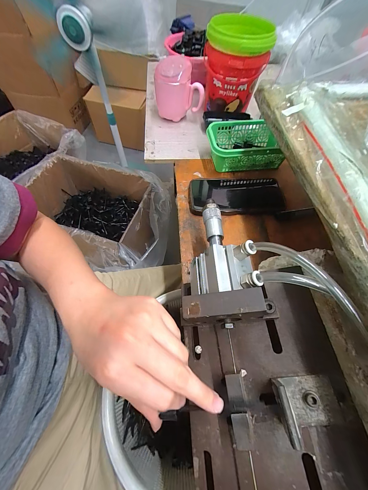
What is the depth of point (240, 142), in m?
0.36
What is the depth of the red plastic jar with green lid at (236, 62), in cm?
43.4
